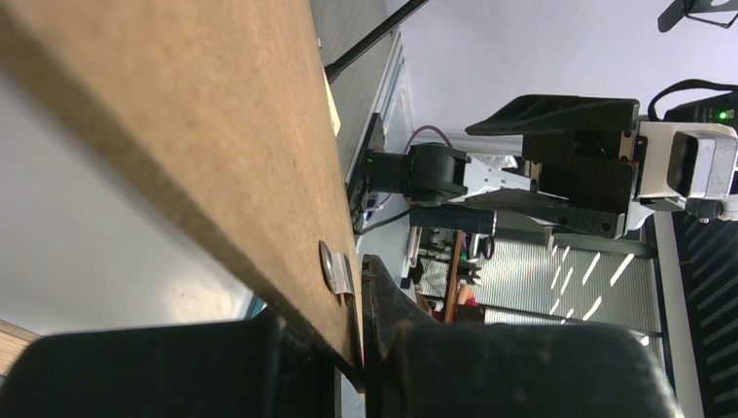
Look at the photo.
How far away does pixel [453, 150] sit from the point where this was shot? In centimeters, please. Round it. 61 cm
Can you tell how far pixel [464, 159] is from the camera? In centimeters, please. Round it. 61 cm
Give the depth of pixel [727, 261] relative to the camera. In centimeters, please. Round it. 352 cm
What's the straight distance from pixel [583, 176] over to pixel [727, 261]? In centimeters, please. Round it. 427 cm
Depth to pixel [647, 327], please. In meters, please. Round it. 3.89 m
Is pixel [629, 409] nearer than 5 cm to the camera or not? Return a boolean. true
